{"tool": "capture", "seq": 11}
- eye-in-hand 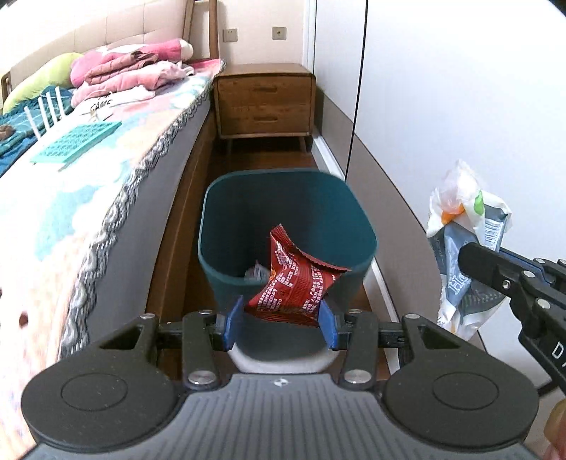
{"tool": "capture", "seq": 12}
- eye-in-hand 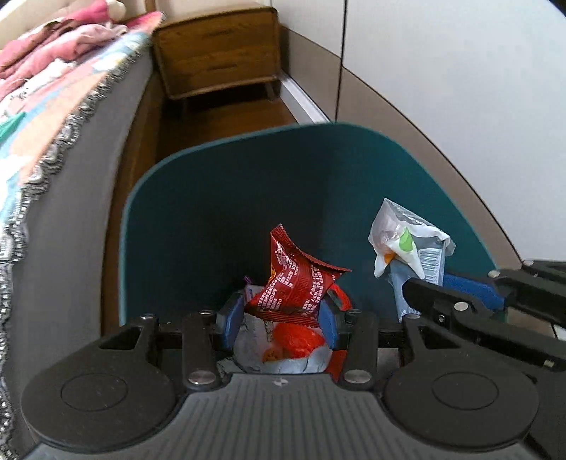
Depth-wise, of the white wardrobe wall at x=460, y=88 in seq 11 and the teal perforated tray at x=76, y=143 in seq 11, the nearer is the white wardrobe wall.
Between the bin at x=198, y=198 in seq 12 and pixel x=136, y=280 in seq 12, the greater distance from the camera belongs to the bin at x=198, y=198 in seq 12.
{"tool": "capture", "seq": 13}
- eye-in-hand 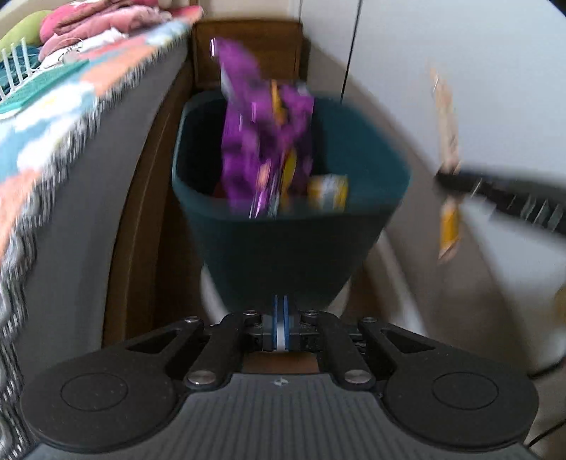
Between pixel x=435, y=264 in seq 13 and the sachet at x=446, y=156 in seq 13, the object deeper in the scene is pixel x=435, y=264 in seq 13.
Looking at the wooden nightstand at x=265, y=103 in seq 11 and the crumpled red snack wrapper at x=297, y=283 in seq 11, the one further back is the wooden nightstand.
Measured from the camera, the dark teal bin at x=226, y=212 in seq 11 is 17.1 inches away.
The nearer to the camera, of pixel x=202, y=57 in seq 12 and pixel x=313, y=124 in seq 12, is pixel x=313, y=124 in seq 12.
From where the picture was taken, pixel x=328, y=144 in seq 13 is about 13.5 inches away.
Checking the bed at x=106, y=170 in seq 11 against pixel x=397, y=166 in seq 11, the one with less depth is the bed at x=106, y=170 in seq 11.
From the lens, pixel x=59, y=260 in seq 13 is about 8.0 inches away.
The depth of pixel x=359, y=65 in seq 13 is 23.7 inches.
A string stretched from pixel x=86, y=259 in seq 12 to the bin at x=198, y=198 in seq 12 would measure 7.9 inches.
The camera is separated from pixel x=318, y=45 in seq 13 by 35.7 inches.
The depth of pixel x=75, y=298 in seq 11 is 8.9 inches.
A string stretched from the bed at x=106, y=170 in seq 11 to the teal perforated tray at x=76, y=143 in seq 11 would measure 8.0 inches.
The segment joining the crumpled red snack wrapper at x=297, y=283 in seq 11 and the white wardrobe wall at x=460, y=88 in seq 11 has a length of 16.7 inches.
